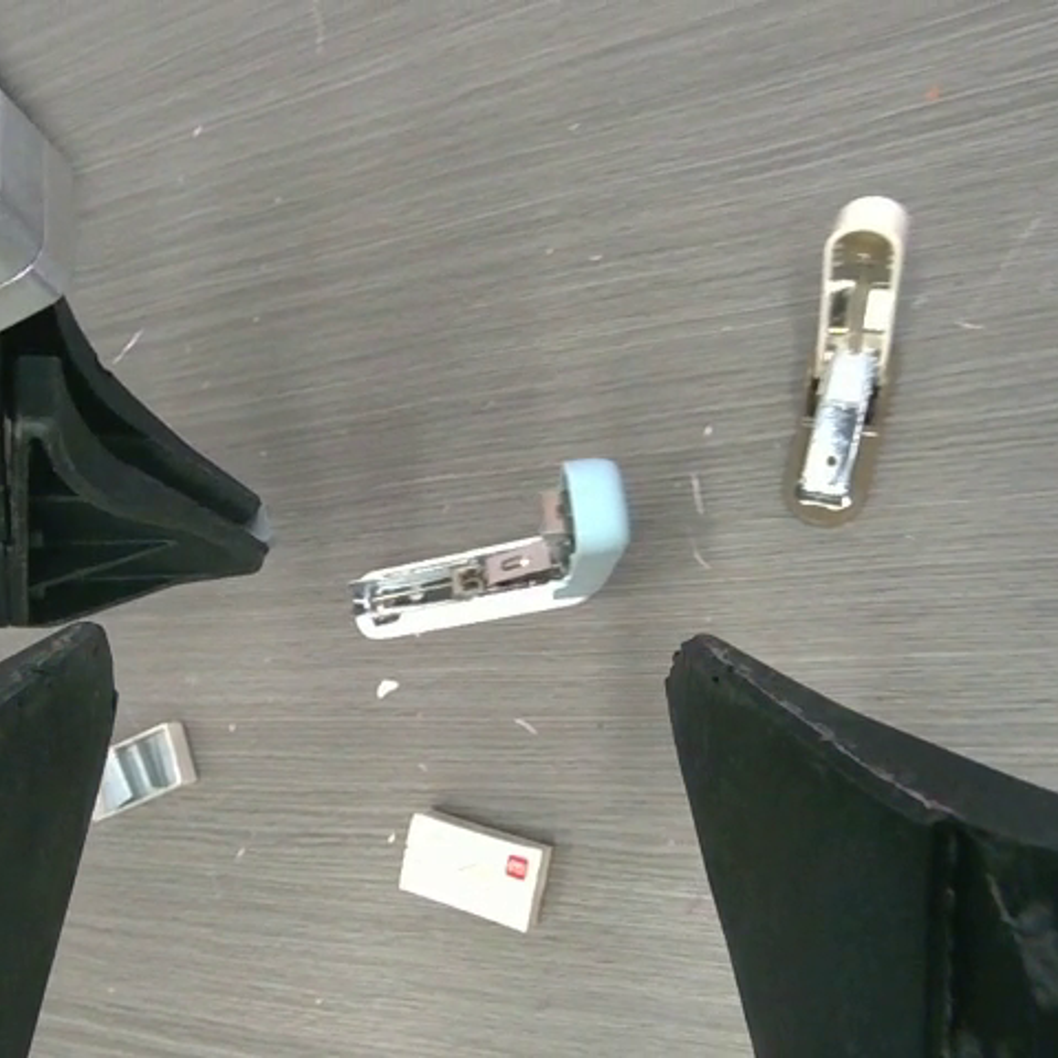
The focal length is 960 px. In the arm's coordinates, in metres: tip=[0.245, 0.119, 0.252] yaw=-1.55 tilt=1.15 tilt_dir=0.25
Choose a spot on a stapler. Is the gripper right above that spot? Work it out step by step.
Stapler: at (488, 583)
Going straight down, the gripper lands at: (684, 713)
Gap right in the picture ≈ -0.066 m
Gap up in the picture ≈ 0.050 m
Picture right, in the arm's axes = (cos(yaw), sin(yaw)) = (cos(-1.55), sin(-1.55)) = (0.021, -1.000)
Picture up, in the arm's axes = (-sin(yaw), cos(yaw)) = (1.000, 0.021)
Move = gap right * picture right + gap up * picture up = -0.066 * (0.021, -1.000) + 0.050 * (1.000, 0.021) = (0.049, 0.067) m
Target = tip + move = (0.245, 0.119) + (0.049, 0.067) = (0.294, 0.186) m
Length of the move = sqrt(0.049^2 + 0.067^2) = 0.083 m
Lined up (within 0.02 m)? 0.083 >= 0.02, so no
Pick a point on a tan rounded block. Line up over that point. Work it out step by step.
Tan rounded block: at (847, 364)
Going straight down, the gripper lands at: (684, 713)
Gap right in the picture ≈ 0.068 m
Gap up in the picture ≈ 0.118 m
Picture right, in the arm's axes = (cos(yaw), sin(yaw)) = (cos(-1.55), sin(-1.55)) = (0.021, -1.000)
Picture up, in the arm's axes = (-sin(yaw), cos(yaw)) = (1.000, 0.021)
Move = gap right * picture right + gap up * picture up = 0.068 * (0.021, -1.000) + 0.118 * (1.000, 0.021) = (0.119, -0.066) m
Target = tip + move = (0.245, 0.119) + (0.119, -0.066) = (0.364, 0.053) m
Length of the move = sqrt(0.119^2 + (-0.066)^2) = 0.136 m
Lined up to begin with (within 0.02 m)? 0.136 >= 0.02, so no
